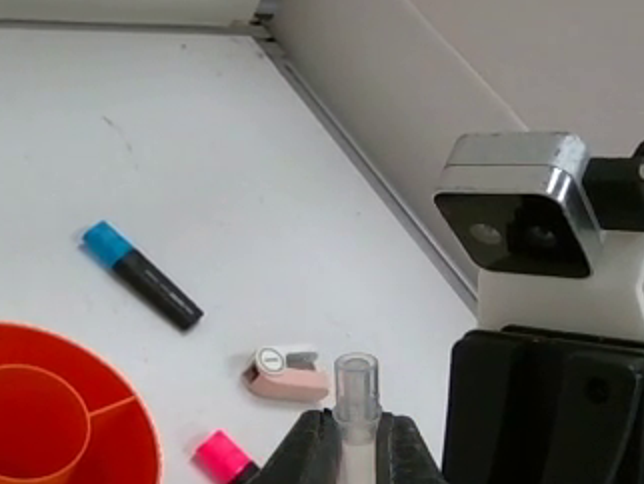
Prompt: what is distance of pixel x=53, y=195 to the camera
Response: approximately 63.5 cm

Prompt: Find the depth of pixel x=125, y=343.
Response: approximately 57.3 cm

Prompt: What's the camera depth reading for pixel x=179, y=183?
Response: approximately 72.0 cm

